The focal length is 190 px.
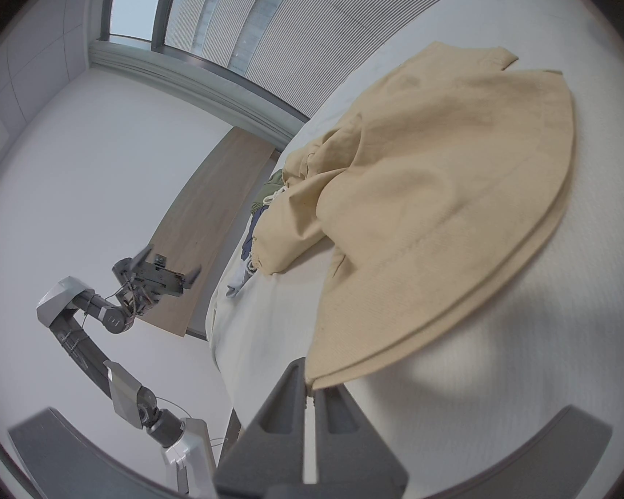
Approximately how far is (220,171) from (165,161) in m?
0.41

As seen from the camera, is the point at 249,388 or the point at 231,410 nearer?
the point at 249,388

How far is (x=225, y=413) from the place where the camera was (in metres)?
0.80

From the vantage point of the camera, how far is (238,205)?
1.15m

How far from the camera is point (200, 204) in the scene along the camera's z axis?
1.04 meters

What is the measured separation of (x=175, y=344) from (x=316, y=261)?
3.477 ft

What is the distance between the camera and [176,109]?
3.659 feet

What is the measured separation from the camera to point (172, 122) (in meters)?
1.08

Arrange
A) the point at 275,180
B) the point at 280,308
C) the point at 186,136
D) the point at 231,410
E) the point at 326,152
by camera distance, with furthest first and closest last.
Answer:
the point at 186,136, the point at 231,410, the point at 275,180, the point at 280,308, the point at 326,152

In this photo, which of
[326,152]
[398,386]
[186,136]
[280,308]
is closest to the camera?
[398,386]

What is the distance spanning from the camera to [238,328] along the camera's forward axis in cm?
38.0

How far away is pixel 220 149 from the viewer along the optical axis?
1198mm

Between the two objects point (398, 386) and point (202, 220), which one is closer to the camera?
point (398, 386)

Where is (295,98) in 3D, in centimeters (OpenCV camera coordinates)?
(-12.9, -125.3, 131.6)

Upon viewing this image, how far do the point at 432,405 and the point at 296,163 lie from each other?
33.5 centimetres

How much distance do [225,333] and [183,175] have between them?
1126 millimetres

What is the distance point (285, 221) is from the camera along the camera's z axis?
24.5cm

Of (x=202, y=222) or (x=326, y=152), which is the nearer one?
(x=326, y=152)

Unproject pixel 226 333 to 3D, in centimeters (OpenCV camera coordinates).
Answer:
(-23.1, 22.4, 45.0)

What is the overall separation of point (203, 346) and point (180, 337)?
0.444 feet

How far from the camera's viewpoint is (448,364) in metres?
0.07

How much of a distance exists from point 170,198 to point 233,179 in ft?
1.42

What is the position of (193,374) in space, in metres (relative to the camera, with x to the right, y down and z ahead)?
(-0.654, 0.680, 0.793)
